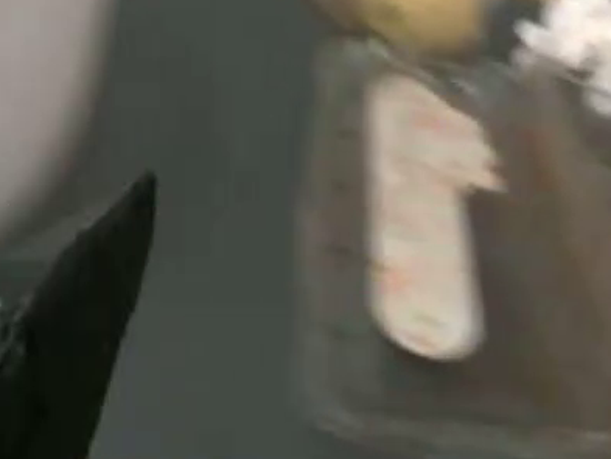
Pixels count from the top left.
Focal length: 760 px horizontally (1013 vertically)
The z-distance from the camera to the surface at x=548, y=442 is 23 cm.
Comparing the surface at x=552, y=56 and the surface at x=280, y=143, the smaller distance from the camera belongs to the surface at x=280, y=143.
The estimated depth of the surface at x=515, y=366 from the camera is 25 cm.
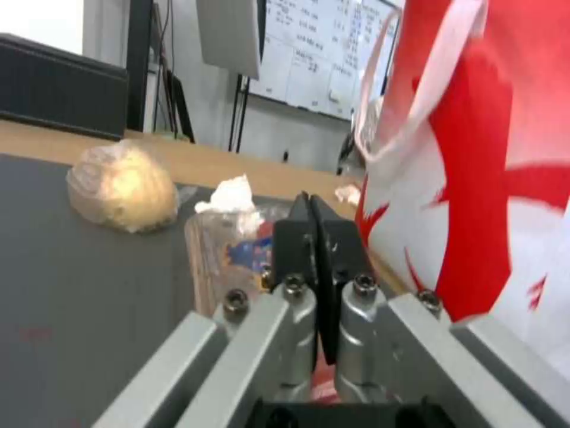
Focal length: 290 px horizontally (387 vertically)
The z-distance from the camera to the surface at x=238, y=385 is 6 cm.
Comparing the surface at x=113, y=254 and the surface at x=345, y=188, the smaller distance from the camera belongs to the surface at x=113, y=254.
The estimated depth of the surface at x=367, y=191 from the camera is 43 cm.
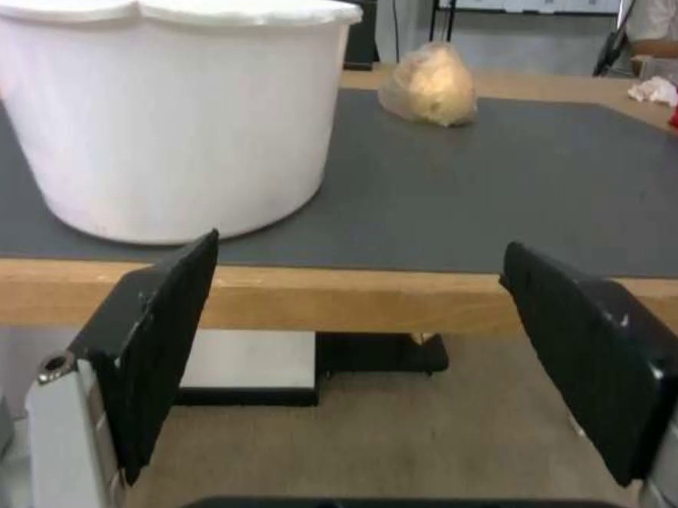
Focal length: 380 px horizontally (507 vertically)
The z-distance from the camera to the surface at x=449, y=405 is 120 cm.
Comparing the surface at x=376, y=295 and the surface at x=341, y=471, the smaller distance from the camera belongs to the surface at x=376, y=295.
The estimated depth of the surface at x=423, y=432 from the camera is 112 cm.
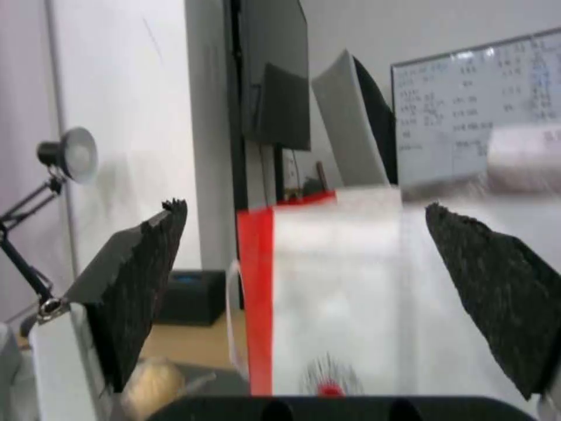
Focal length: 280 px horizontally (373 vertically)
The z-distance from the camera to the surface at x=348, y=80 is 158 cm.
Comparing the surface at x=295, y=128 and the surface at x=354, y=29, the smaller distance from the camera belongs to the surface at x=295, y=128.
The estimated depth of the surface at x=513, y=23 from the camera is 252 cm.
